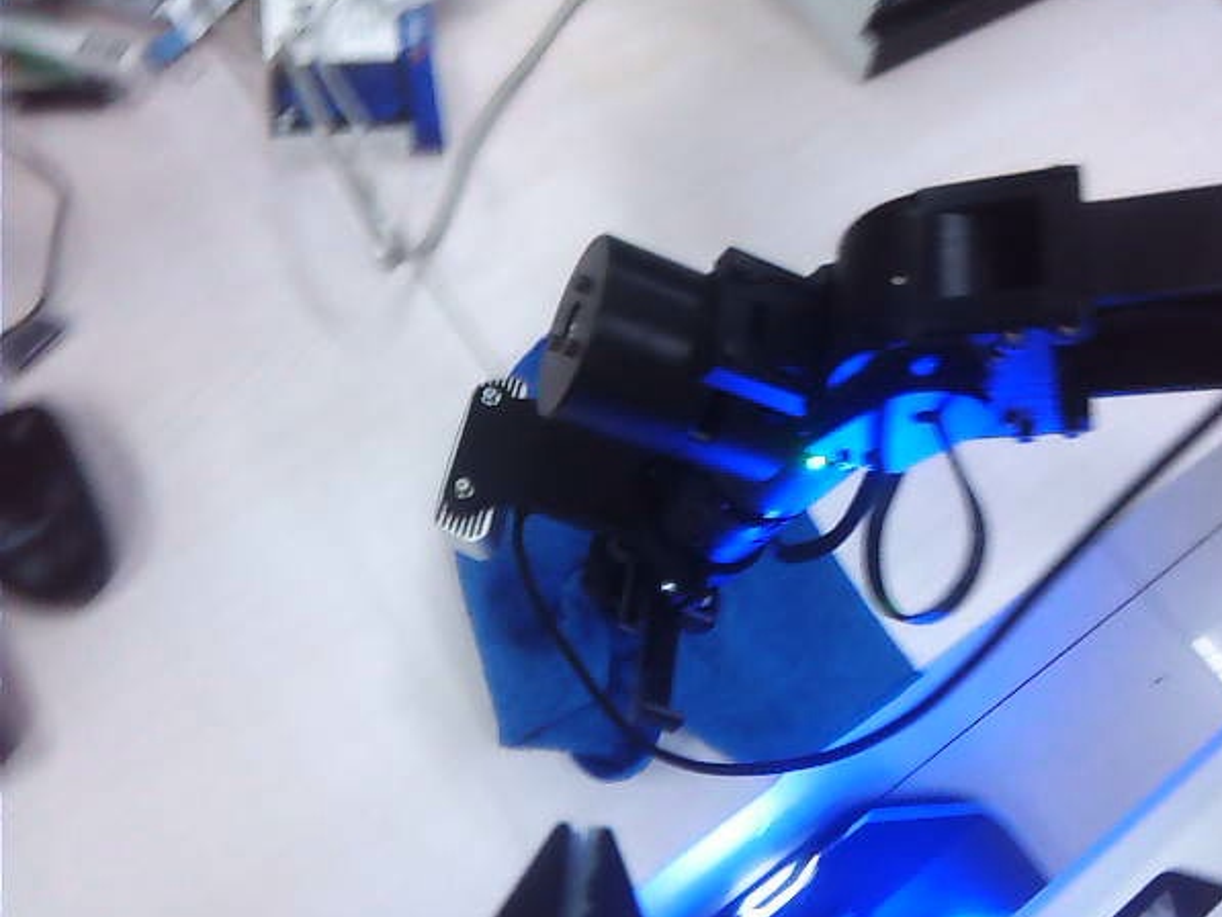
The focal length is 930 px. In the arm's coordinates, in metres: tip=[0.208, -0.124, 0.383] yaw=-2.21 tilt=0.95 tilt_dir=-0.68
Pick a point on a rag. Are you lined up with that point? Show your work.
Rag: pixel (537, 680)
Going straight down, the gripper lands at: (600, 890)
Gap right in the image ≈ -0.033 m
Gap up in the image ≈ 0.083 m
Image right, in the arm's axes = (cos(yaw), sin(yaw)) = (cos(-2.21), sin(-2.21)) = (-0.597, -0.803)
Image up, in the arm's axes = (-sin(yaw), cos(yaw)) = (0.803, -0.597)
Move = gap right × image right + gap up × image up = -0.033 × (-0.597, -0.803) + 0.083 × (0.803, -0.597) = (0.086, -0.023) m
New position = tip + move = (0.208, -0.124) + (0.086, -0.023) = (0.294, -0.147) m
Distance to move = √(0.086² + (-0.023)²) = 0.089 m
Lined up (within 0.02 m)? 0.089 ≥ 0.02, so no
